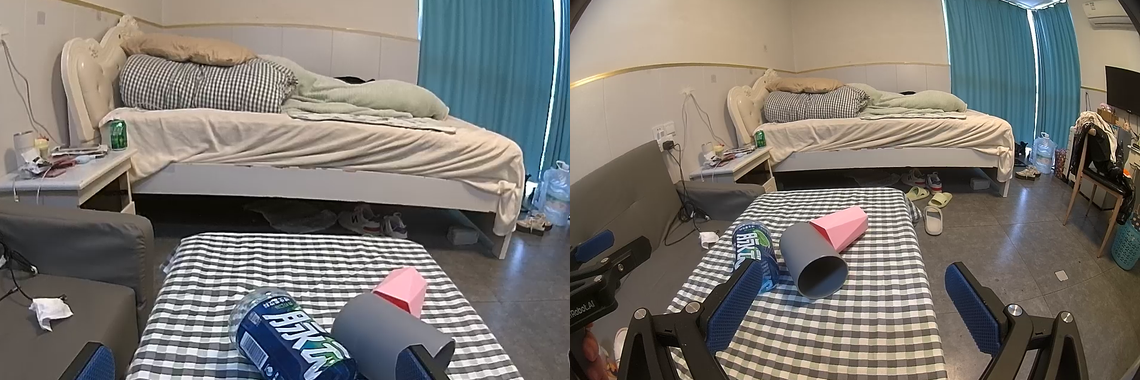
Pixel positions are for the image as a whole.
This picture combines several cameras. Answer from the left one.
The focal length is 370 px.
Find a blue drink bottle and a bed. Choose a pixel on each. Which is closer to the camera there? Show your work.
Blue drink bottle: pixel (295, 353), depth ≈ 26.7 cm
Bed: pixel (304, 135), depth ≈ 144.9 cm
Compare the depths: 26.7 < 144.9
Closer: blue drink bottle
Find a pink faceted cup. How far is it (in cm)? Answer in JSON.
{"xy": [399, 292], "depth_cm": 34.9}
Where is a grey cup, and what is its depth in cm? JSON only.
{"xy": [379, 333], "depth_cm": 28.8}
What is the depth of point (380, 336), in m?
0.286
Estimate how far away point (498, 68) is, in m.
2.475
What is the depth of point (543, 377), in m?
0.880
